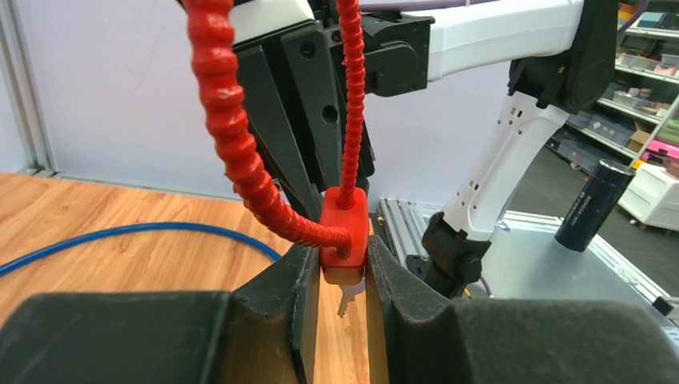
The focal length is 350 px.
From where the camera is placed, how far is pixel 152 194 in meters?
0.667

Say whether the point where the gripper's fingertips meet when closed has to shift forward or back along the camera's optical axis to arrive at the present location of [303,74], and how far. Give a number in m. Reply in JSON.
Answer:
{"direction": "forward", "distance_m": 0.022}

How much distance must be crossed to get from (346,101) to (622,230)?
3.895 metres

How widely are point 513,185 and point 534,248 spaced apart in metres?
0.420

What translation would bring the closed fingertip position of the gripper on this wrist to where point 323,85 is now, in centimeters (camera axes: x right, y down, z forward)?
(-1.0, -7.4, 2.4)

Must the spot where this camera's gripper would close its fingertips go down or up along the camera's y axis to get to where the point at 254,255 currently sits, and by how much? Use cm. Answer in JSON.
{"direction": "down", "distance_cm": 8.2}

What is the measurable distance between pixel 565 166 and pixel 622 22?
464.1cm

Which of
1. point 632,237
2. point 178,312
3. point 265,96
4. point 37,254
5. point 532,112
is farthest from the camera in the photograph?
point 632,237

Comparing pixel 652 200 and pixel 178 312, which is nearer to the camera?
pixel 178 312

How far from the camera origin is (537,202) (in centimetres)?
313.1

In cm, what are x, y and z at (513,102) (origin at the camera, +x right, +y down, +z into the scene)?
(20.7, -11.5, 42.2)

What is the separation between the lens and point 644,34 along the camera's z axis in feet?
13.039

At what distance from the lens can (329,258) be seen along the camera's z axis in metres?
0.124

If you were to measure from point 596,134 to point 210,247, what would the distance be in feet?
16.835

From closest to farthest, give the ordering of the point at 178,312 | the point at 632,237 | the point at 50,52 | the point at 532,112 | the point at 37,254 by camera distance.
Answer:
the point at 178,312
the point at 532,112
the point at 37,254
the point at 50,52
the point at 632,237

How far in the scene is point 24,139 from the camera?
0.670 metres

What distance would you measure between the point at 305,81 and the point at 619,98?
5331mm

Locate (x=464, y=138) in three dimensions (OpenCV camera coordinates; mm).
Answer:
(266, -128, 777)

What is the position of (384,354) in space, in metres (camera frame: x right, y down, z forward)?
(0.008, 0.035, 0.075)

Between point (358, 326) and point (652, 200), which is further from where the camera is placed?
point (652, 200)

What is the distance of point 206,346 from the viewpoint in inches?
1.37

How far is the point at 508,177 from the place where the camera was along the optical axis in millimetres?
435

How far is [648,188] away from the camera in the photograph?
3230mm

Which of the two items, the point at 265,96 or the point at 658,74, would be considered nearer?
the point at 265,96

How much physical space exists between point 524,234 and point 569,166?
4280 millimetres

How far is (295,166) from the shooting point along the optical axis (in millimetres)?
176

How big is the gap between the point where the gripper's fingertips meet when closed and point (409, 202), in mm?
721
